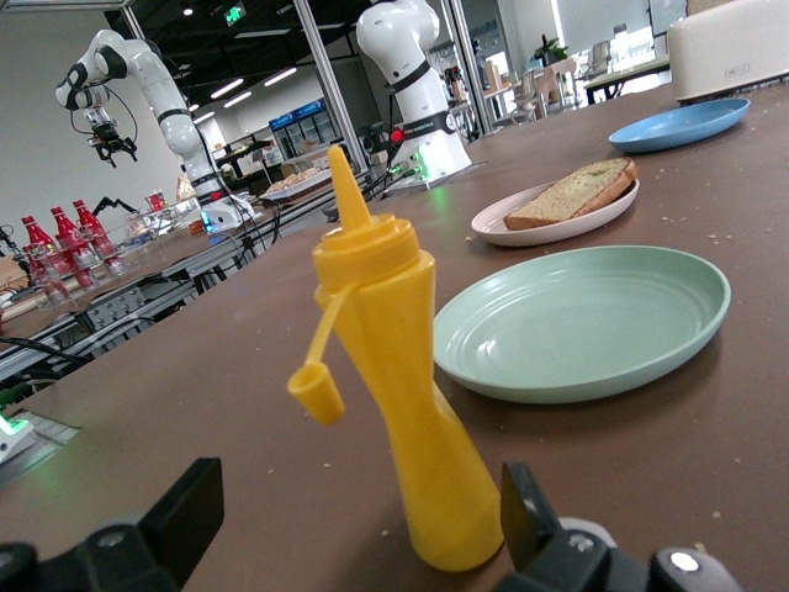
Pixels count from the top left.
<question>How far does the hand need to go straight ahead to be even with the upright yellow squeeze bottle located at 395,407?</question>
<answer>~12mm</answer>
